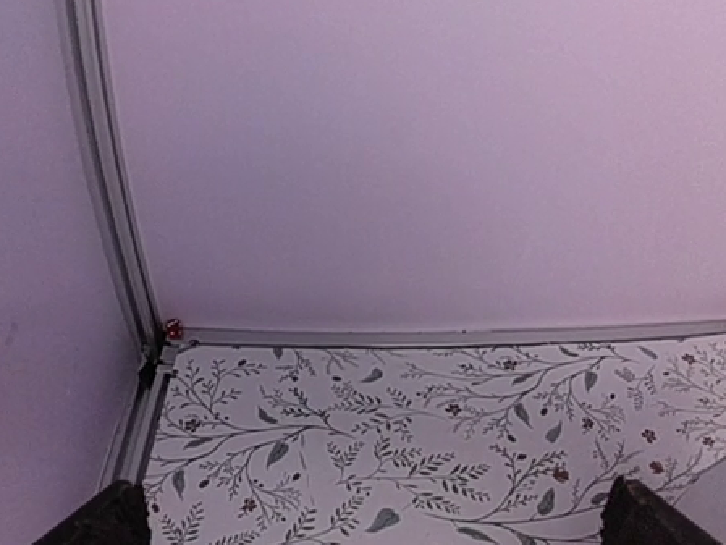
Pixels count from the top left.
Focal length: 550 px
| point [461, 403] depth beyond point [387, 110] | 2.9 in. |
| point [393, 270] depth beyond point [516, 146] | 3.5 in. |
| point [96, 228] depth beyond point [563, 528] | 2.7 in. |
| range to point [574, 107] | 18.7 in. |
| Distance (point [461, 403], point [563, 528]) | 6.6 in. |
| Euclidean point [96, 228]–point [387, 110] | 12.1 in. |
